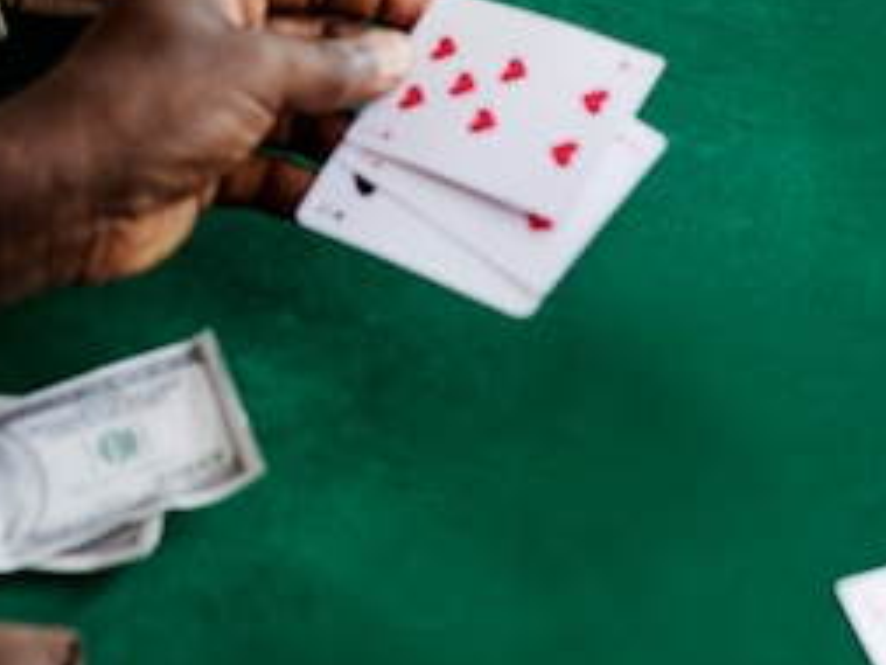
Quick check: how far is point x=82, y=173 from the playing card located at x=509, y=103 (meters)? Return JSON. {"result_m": 0.134}
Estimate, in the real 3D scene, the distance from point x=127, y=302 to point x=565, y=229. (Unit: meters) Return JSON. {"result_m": 0.125}
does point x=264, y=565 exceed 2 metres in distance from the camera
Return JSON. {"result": false}
